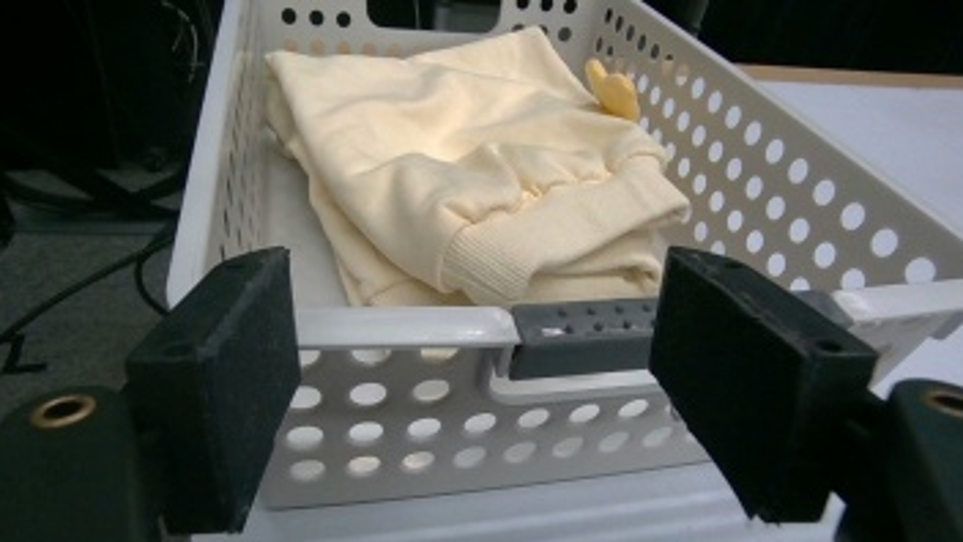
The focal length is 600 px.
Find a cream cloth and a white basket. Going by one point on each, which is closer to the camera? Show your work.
Cream cloth: at (491, 192), depth ≈ 20.3 cm
White basket: at (409, 425), depth ≈ 15.1 cm
Depths: 15.1 < 20.3
Closer: white basket
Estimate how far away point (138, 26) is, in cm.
124.3
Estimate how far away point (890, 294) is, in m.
0.140
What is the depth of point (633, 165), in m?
0.231
